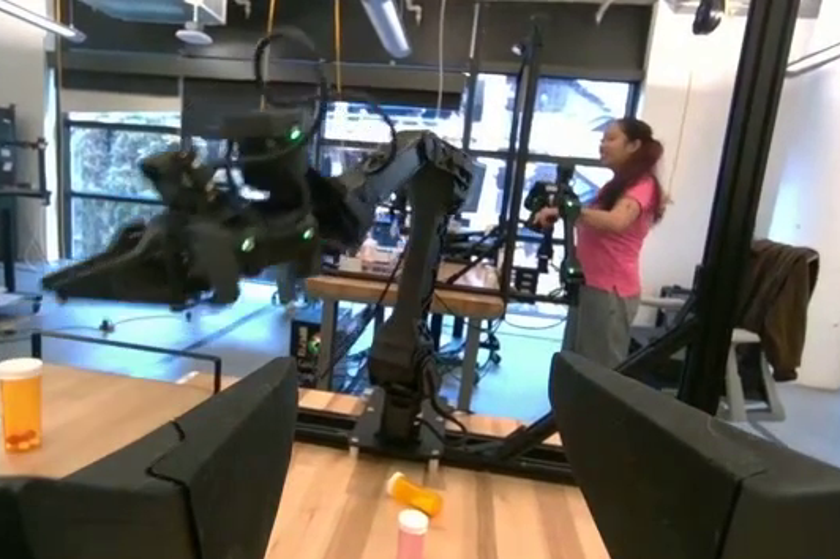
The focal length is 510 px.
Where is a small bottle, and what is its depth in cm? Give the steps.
Pixel: (414, 496)
Endpoints: (389, 481), (439, 509)
Span in pixels = sqrt((439 - 389)**2 + (509 - 481)**2) = 57 px
Real span ~ 6.5 cm
Distance from the camera = focal length * real span / span in pixels = 510 * 6.5 / 57 = 58.2 cm
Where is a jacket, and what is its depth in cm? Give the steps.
Pixel: (779, 278)
Endpoints: (765, 355), (786, 245)
Span in pixels = sqrt((786 - 765)**2 + (355 - 245)**2) = 112 px
Real span ~ 48.1 cm
Distance from the camera = focal length * real span / span in pixels = 510 * 48.1 / 112 = 219.0 cm
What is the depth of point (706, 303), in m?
0.598
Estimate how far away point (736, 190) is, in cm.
57.1
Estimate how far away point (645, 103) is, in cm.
371.7
